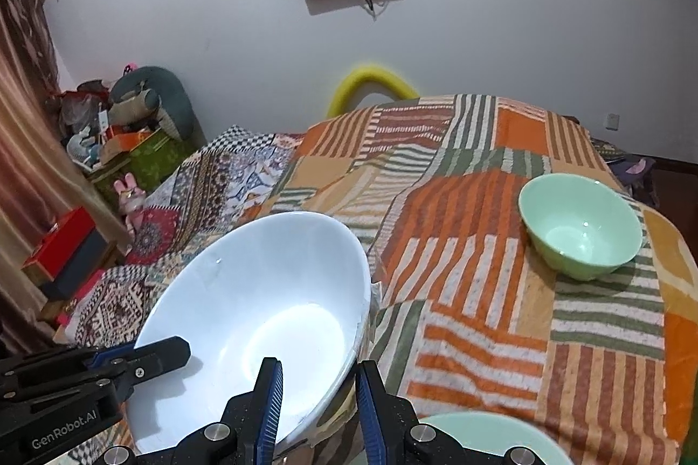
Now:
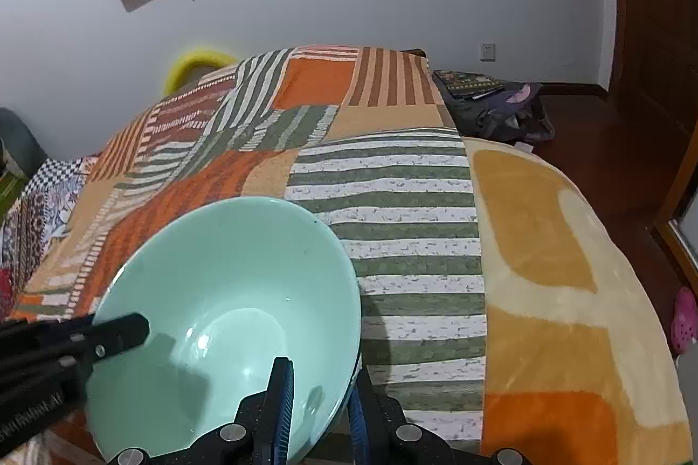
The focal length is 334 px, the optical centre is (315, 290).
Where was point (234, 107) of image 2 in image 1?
[464, 133]
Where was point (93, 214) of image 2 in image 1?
[347, 181]
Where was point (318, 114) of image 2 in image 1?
[539, 160]
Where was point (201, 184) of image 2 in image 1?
[497, 185]
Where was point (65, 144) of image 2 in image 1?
[223, 119]
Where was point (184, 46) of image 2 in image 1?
[360, 60]
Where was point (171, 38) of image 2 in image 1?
[349, 49]
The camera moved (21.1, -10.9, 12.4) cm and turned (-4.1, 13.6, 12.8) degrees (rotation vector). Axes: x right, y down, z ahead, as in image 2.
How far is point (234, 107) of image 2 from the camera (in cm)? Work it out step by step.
Same point in image 1: (464, 133)
Lens distortion: too large to triangulate
Depth by eye ≈ 47.2 cm
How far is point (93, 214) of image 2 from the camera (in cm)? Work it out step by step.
Same point in image 1: (347, 181)
Lens distortion: too large to triangulate
Depth by eye ≈ 40.5 cm
